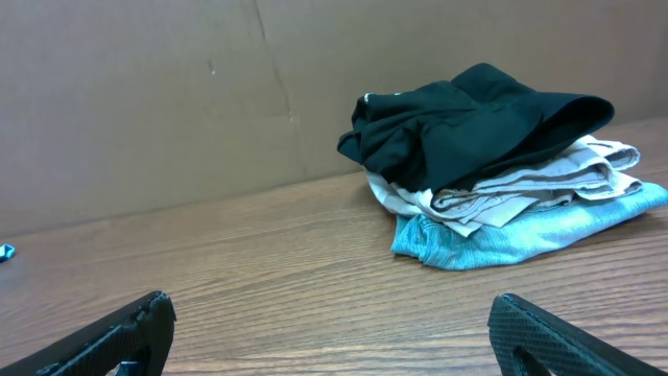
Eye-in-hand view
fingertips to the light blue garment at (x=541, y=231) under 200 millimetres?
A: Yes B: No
B
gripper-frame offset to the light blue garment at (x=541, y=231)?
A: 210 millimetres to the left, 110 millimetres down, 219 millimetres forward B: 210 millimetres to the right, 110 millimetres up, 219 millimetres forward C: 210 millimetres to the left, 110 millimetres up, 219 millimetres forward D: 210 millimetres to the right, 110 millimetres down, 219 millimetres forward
D
